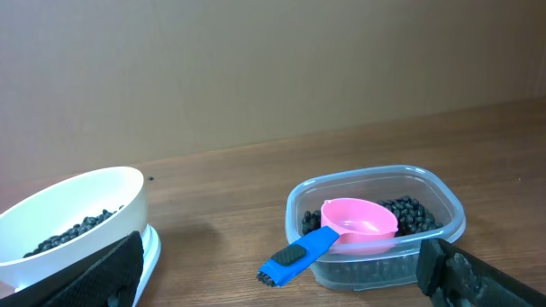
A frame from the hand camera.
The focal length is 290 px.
**Question:** I need to line up with the white bowl @ <106, 188>. How far sideways (cm)? Round it.
**Answer:** 25 left

**Question:** whats the distance to the pink scoop @ <363, 221> from the gripper fingers
Answer in cm. Round it. Digits only.
**Answer:** 23

**Question:** how far forward along the approach axis is the white bowl @ <106, 188> relative to the finger tips
Answer in cm. Round it. Digits only.
**Answer:** 27

